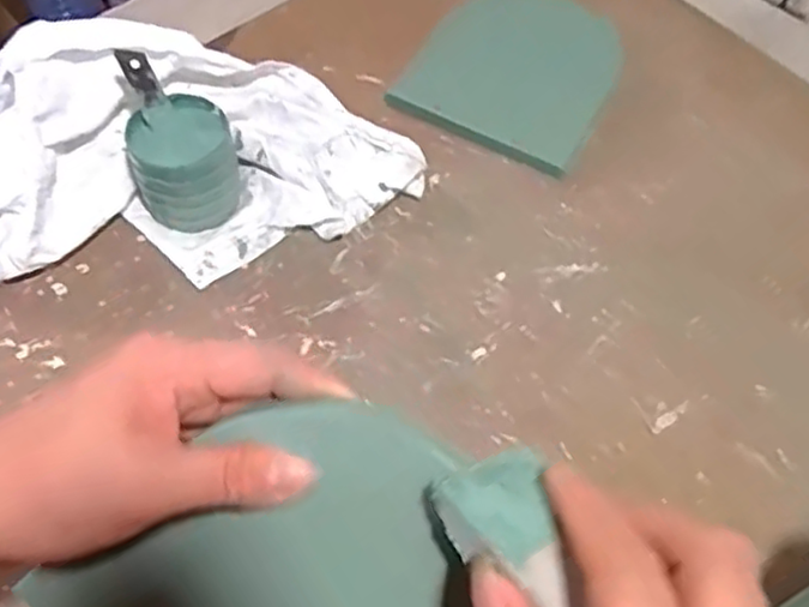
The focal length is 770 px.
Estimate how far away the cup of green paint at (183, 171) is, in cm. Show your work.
Opposite edges: (182, 94), (182, 232)
Actual size ≈ 9.2 cm
Size in the image = 232 − 94 = 138 px
Depth = focal length × actual size ÷ size in the image = 770 × 9.2 ÷ 138 = 51.3 cm
